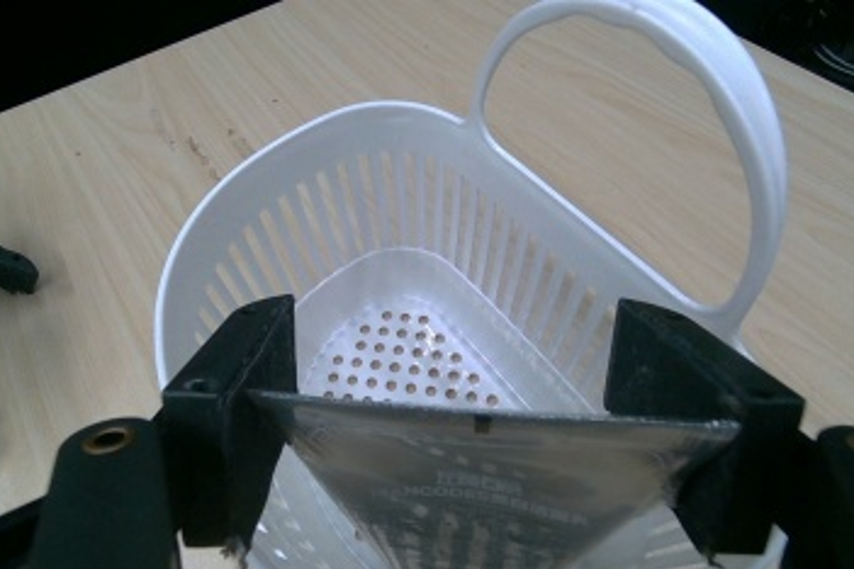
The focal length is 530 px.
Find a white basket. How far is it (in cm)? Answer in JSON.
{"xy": [456, 280], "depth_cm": 22.3}
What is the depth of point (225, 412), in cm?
6.6
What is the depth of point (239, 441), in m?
0.071
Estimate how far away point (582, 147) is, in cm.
30.1
